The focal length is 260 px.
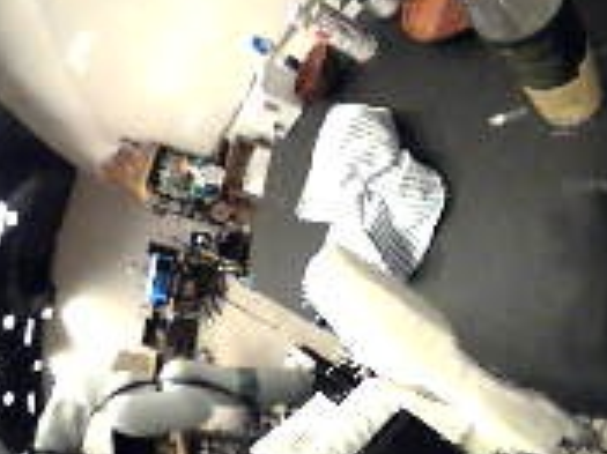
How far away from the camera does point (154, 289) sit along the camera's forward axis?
161.45 inches

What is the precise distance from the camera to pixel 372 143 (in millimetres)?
345

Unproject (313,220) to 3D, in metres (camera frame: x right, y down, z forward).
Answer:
(0.023, -0.014, 0.591)

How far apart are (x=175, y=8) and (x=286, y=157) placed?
0.824m

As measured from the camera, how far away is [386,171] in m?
0.341

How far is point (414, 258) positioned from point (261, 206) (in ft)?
2.480

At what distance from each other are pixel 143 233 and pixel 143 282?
938 mm

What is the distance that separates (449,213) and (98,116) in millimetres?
2749

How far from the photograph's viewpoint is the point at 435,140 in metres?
0.349

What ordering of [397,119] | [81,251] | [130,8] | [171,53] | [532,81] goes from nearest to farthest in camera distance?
1. [532,81]
2. [397,119]
3. [130,8]
4. [171,53]
5. [81,251]

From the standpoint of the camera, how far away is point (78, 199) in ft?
13.951

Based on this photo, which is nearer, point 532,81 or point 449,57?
point 532,81

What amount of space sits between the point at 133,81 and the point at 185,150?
0.989 metres

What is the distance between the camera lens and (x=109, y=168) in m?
2.073

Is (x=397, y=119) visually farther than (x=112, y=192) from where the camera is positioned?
No

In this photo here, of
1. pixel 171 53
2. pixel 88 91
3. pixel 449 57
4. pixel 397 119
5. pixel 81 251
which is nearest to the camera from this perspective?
pixel 449 57

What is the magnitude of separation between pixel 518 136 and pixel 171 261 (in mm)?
4885

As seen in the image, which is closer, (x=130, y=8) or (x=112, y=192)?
(x=130, y=8)

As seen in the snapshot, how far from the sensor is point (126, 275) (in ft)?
14.903

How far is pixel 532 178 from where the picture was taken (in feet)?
0.719

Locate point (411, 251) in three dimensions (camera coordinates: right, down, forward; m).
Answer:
(0.150, 0.038, 0.358)

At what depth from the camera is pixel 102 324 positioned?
4288mm

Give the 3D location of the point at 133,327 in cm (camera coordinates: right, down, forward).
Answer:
(-322.1, 209.3, 450.0)
